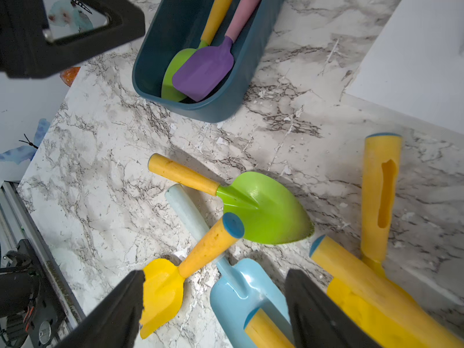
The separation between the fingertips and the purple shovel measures 255 millimetres.
